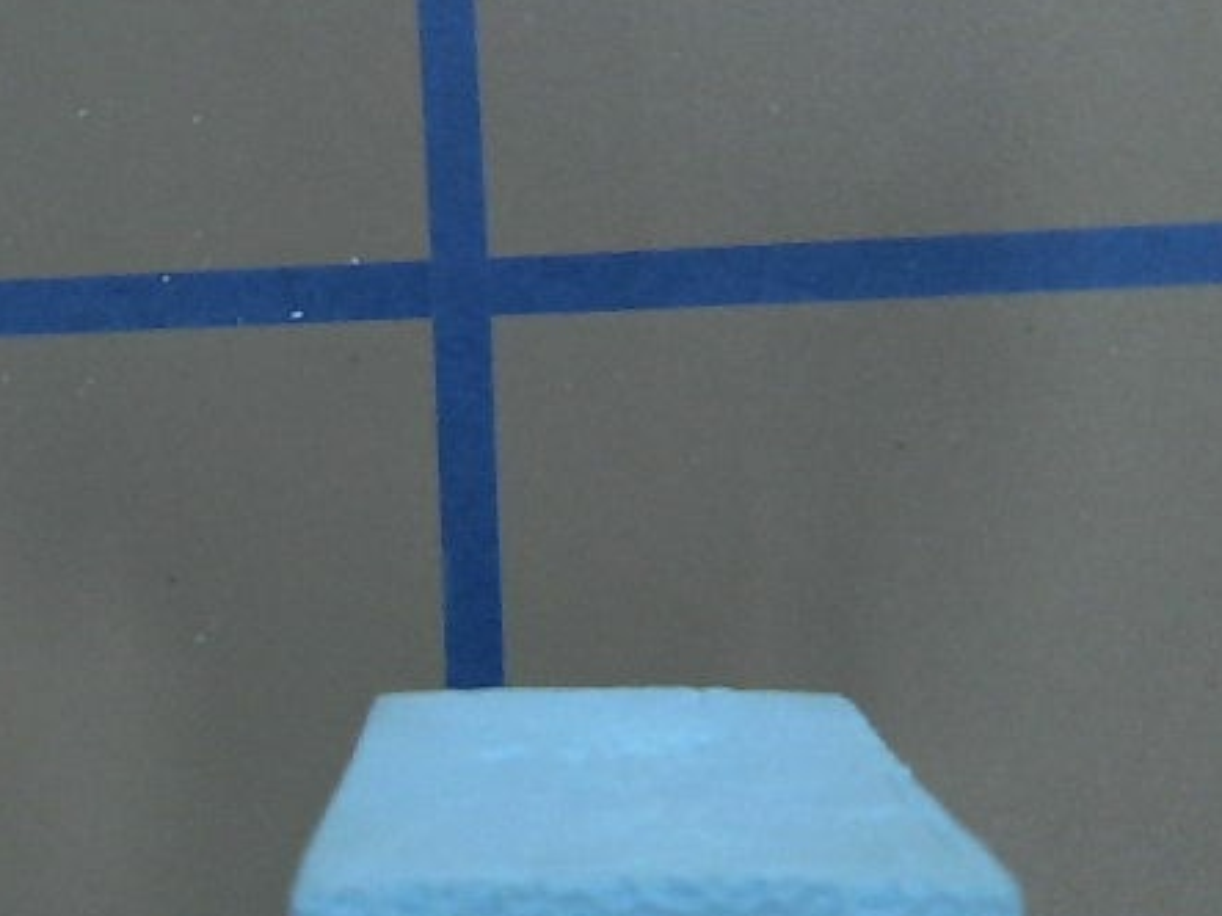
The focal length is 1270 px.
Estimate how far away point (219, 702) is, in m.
0.216
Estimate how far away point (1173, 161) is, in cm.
20.5
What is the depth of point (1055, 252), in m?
0.206
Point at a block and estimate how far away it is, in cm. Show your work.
Pixel: (657, 820)
Endpoints: (324, 822), (953, 822)
Size in pixels = 953 − 324 = 629 px
True size ≈ 5.2 cm
Distance = focal length × true size ÷ size in pixels = 1270 × 5.2 ÷ 629 = 10.5 cm
